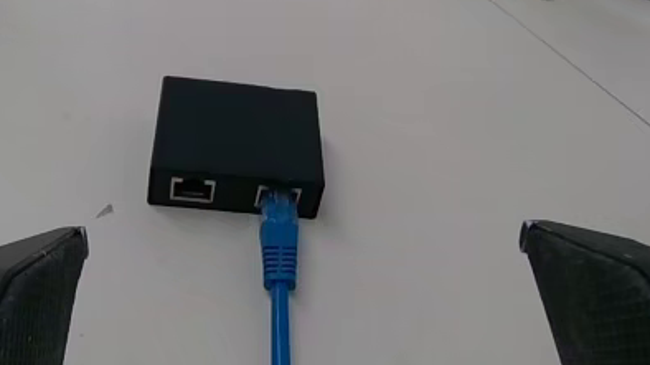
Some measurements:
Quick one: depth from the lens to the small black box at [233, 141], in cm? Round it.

21 cm

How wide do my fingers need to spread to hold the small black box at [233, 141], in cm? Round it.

5 cm

